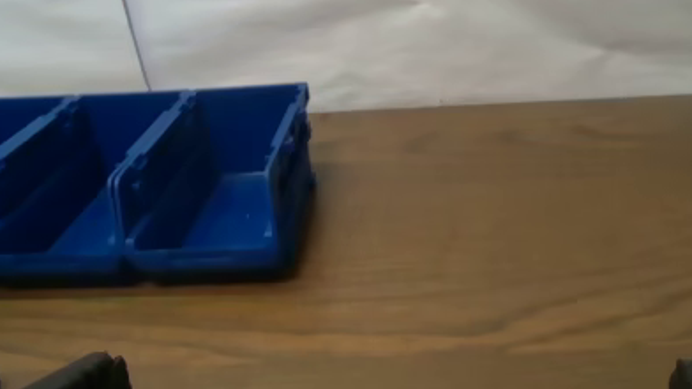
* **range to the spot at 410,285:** 14.7 in
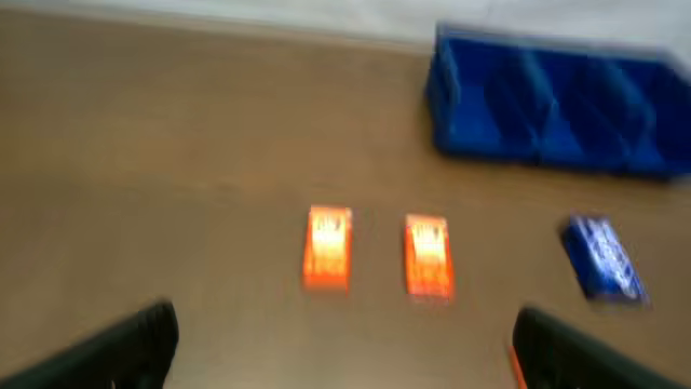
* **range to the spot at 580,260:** 12.0 in
